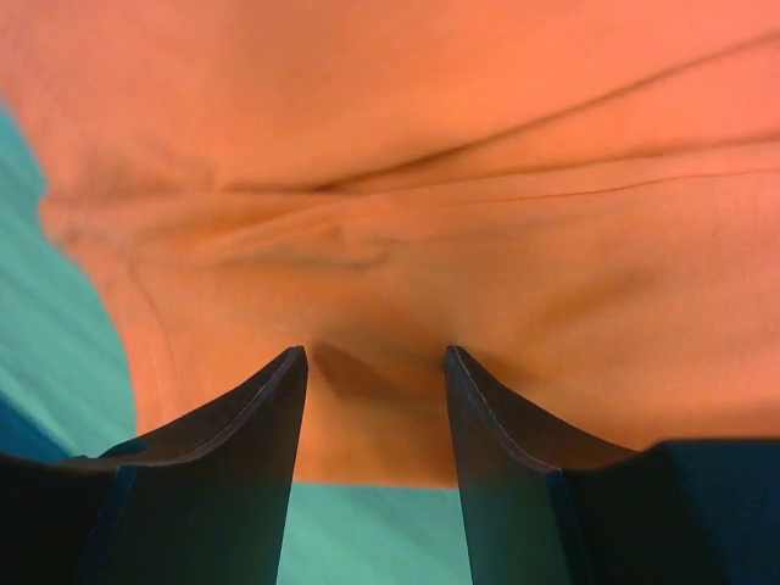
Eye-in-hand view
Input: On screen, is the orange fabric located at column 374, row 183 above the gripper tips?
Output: yes
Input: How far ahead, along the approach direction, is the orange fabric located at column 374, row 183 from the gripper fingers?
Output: 3.4 cm
